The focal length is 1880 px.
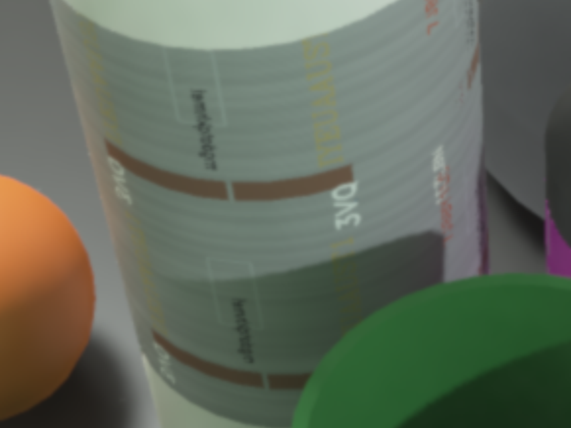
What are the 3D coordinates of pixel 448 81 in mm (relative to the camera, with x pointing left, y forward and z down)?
(-33, 381, -27)

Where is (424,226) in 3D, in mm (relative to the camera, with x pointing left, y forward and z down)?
(-29, 399, 3)

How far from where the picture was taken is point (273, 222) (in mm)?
382

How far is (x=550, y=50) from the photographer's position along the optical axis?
1.831 ft

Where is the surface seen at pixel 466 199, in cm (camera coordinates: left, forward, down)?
(-3.9, 41.0, -0.3)

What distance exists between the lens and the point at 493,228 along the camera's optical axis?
523mm

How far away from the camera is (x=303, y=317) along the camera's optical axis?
0.403 metres

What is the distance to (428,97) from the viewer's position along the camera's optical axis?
1.236 feet

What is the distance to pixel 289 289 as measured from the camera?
39.6cm

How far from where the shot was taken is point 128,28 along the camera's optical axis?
0.353m

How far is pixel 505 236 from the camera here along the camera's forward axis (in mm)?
521

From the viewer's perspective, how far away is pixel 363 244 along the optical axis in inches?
15.41
